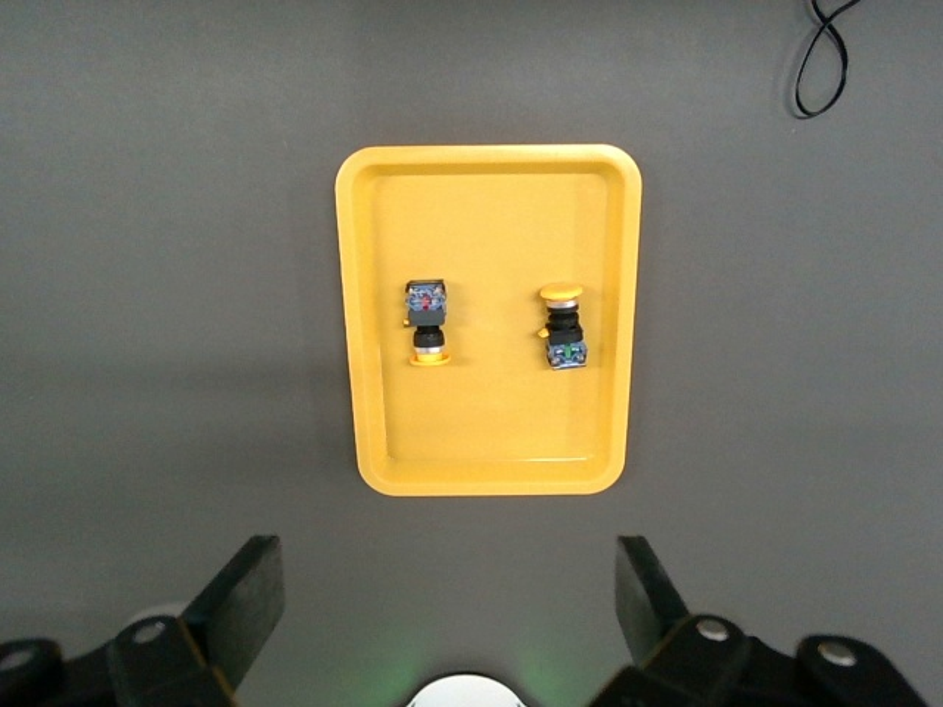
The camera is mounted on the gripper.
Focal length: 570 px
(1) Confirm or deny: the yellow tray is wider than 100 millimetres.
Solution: Yes.
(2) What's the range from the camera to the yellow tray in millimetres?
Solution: 523 millimetres.
